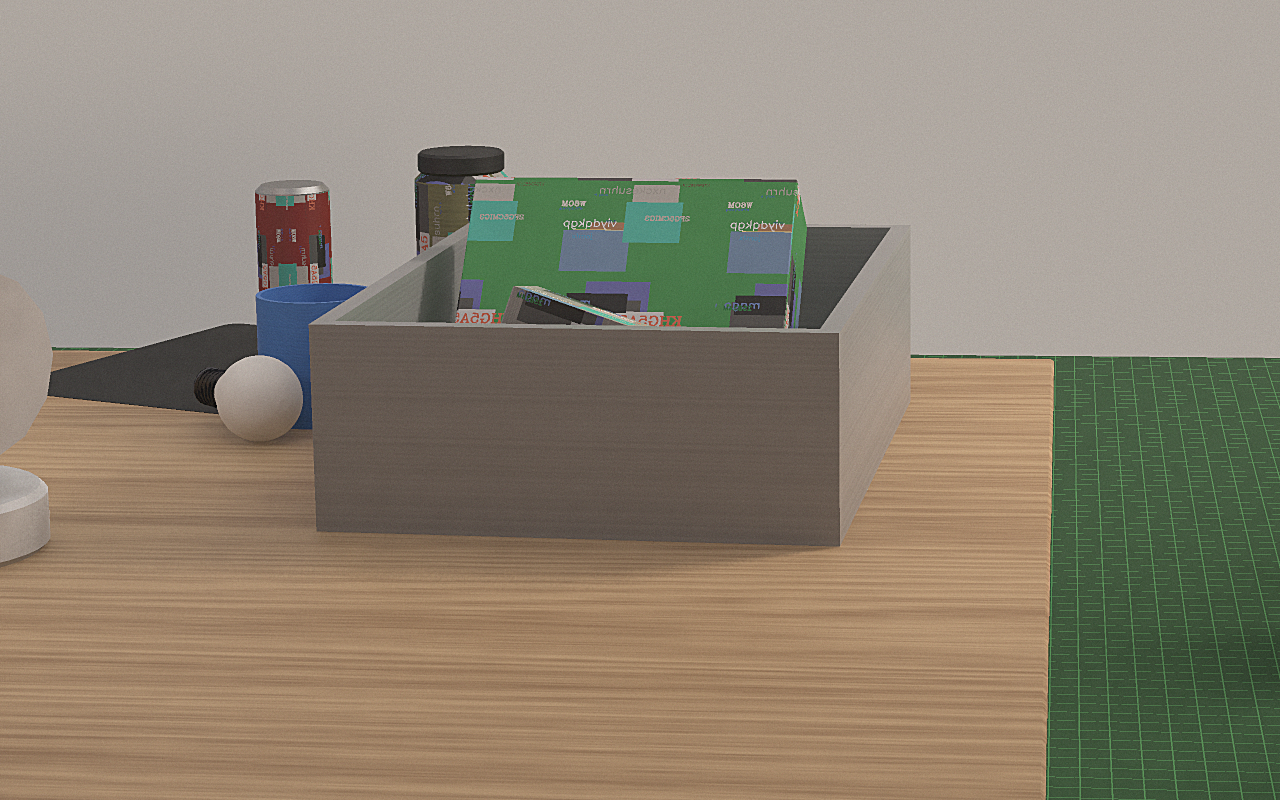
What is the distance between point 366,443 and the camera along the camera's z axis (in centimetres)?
178.6

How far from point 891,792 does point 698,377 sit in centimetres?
45.0

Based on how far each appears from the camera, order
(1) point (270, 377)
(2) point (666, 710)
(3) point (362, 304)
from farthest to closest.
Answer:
1. (1) point (270, 377)
2. (3) point (362, 304)
3. (2) point (666, 710)

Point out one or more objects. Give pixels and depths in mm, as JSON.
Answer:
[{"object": "bulb", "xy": [253, 396], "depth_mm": 2013}]

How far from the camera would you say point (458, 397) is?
1771 mm

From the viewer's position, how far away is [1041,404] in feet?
6.950

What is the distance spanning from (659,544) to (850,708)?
32.4 centimetres

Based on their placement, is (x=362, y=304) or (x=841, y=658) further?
(x=362, y=304)

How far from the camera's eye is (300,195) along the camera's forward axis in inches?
87.93

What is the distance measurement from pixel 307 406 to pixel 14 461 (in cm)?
19.6

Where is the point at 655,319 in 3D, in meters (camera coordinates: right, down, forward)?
(0.010, -0.049, 1.939)

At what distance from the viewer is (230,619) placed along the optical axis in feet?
5.323

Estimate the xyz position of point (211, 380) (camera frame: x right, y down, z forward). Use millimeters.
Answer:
(-280, -13, 2062)

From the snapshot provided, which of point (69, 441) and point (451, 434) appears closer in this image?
point (451, 434)

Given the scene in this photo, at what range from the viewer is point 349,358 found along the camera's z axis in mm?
1778

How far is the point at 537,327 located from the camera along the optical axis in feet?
5.763

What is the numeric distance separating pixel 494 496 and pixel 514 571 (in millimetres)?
81

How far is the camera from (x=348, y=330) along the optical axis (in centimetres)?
177.5
